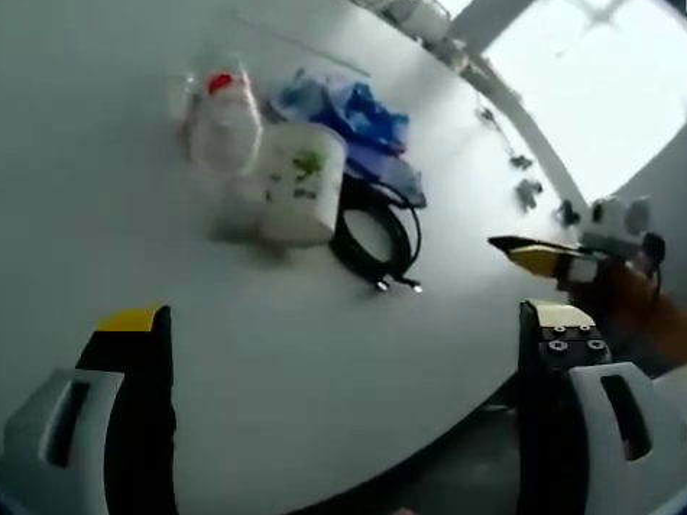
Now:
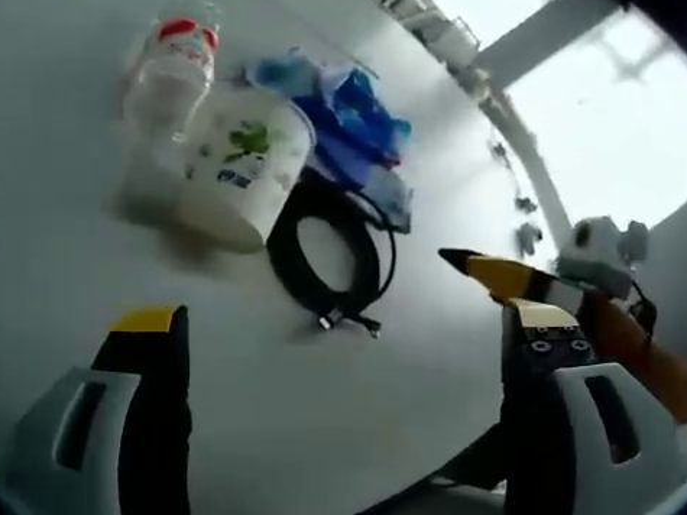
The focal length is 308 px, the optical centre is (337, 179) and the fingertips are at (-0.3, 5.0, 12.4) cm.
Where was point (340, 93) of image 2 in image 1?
[349, 105]
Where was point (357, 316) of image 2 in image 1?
[401, 278]
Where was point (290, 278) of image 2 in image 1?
[347, 258]
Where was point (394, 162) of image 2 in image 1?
[400, 151]
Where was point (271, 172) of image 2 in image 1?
[328, 184]
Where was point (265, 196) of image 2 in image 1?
[328, 202]
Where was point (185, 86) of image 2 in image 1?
[246, 129]
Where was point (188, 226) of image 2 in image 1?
[271, 236]
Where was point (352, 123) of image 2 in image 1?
[362, 126]
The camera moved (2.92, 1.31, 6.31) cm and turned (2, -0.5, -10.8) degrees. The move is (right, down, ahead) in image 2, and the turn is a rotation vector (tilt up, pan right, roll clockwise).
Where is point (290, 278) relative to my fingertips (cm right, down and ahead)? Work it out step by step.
In image 1: (347, 258)
Lens distortion: small
With the camera's turn undone = (347, 258) rotated by (-2, 0.5, 10.8) degrees = (334, 270)
Parallax in x = 334 - 290 = 44 px
Pixels from centre = 334 - 337 = -3 px
Depth = (focal length * move right - pixels from centre * move ahead) / parallax = (308 * 2.92 - (-3) * 6.31) / 44 = (899.36 - (-18.93)) / 44 = 918.29 / 44 = 20.9 cm
Right of the camera ~ -3.4 cm
Down from the camera ~ 7.0 cm
From the fingertips = (right, down, depth) - fingertips = (-3.4, 7.0, 20.9) - (-0.3, 5.0, 12.4) = (-3.1, 2.0, 8.5) cm
Would closing now pinch that exact spot? no
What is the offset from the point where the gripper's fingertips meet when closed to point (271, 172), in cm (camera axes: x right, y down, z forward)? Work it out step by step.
In image 1: (328, 184)
Lens distortion: small
With the camera's turn undone = (328, 184) rotated by (-2, 0.5, 10.8) degrees = (329, 193)
Parallax in x = 329 - 271 = 58 px
Pixels from centre = 329 - 337 = -8 px
Depth = (focal length * move right - pixels from centre * move ahead) / parallax = (308 * 2.92 - (-8) * 6.31) / 58 = (899.36 - (-50.48)) / 58 = 949.84 / 58 = 16.4 cm
Right of the camera = (x - centre x) * depth / focal length = (271 - 337) * 16.4 / 308 = -3.5 cm
Down from the camera = (y - centre y) * depth / focal length = (172 - 179) * 16.4 / 308 = -0.4 cm
From the fingertips = (right, down, depth) - fingertips = (-3.5, -0.4, 16.4) - (-0.3, 5.0, 12.4) = (-3.2, -5.4, 4.0) cm
Would closing now pinch that exact spot? no
